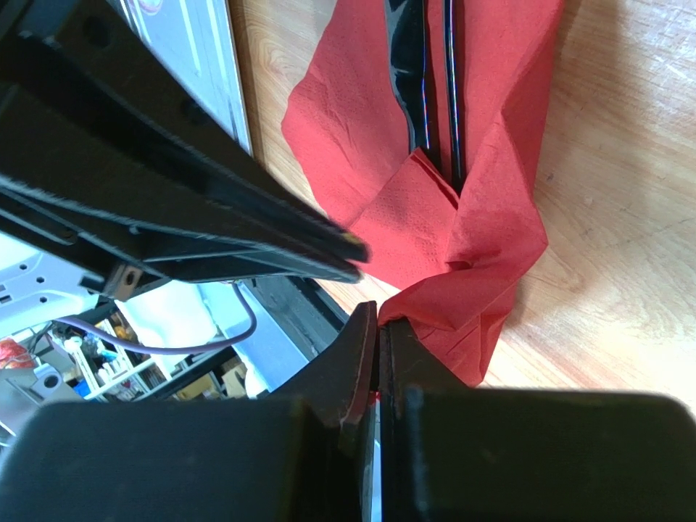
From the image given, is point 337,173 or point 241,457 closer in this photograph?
point 241,457

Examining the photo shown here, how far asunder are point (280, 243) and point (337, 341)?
0.214ft

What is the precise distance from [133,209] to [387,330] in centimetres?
8.4

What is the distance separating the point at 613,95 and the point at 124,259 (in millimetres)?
179

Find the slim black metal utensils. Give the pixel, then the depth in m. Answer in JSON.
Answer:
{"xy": [411, 75], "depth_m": 0.160}

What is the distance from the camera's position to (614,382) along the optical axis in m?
0.160

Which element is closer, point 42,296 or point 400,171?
point 400,171

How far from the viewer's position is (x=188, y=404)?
3.5 centimetres

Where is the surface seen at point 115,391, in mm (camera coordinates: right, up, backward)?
(-2127, -1203, -4419)

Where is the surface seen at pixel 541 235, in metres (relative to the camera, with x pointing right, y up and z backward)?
(0.058, 0.008, -0.137)

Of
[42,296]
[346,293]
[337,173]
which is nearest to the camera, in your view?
[337,173]

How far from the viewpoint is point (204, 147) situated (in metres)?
0.154

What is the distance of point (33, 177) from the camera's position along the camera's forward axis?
0.398 feet

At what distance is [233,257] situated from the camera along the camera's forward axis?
7.76 inches

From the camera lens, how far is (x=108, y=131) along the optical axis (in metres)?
0.145

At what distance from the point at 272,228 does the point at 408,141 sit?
0.065 metres

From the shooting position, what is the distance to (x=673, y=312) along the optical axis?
0.128 metres

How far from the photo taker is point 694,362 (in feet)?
0.426
